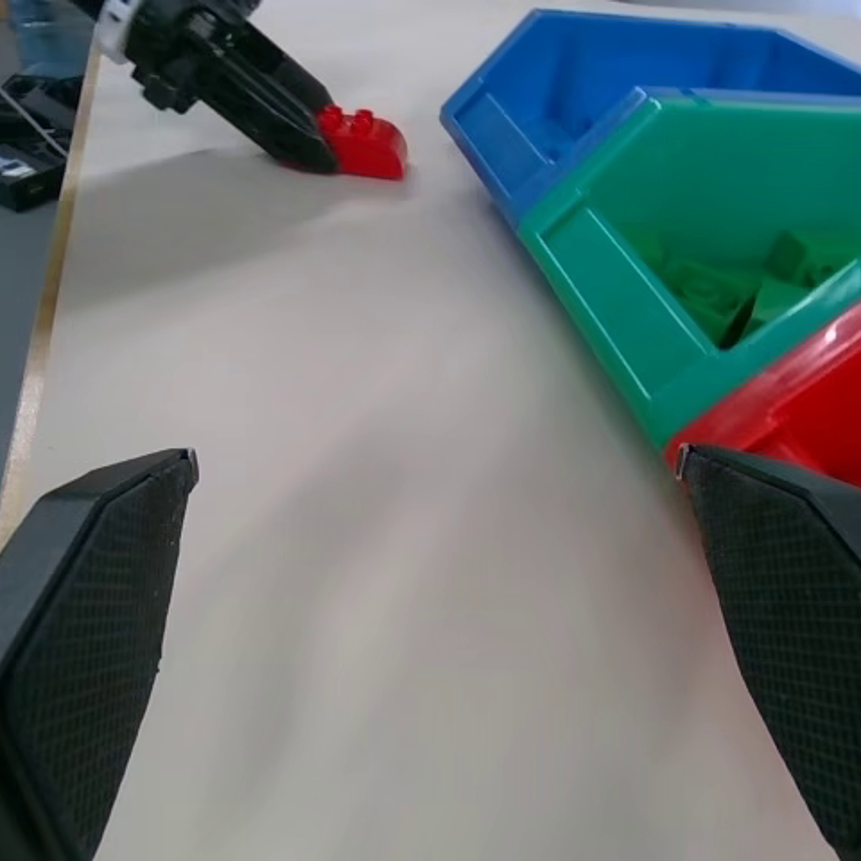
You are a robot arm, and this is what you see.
1. Find the depth of the red block located at 368,144.
A) 338 millimeters
B) 160 millimeters
C) 76 millimeters
D) 36 millimeters
A) 338 millimeters
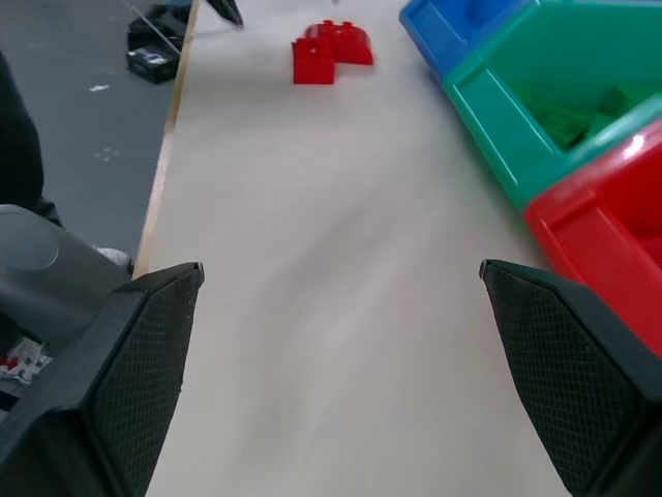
2. Find the depth of the red block located at 313,61.
A) 76 millimeters
B) 149 millimeters
C) 292 millimeters
D) 39 millimeters
C) 292 millimeters
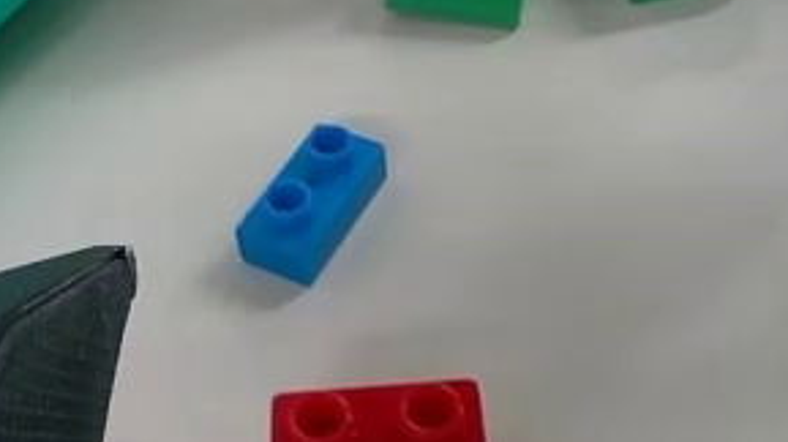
3. Find the depth of the small blue block located at 314,203.
A) 791 millimeters
B) 1585 millimeters
C) 197 millimeters
D) 394 millimeters
C) 197 millimeters
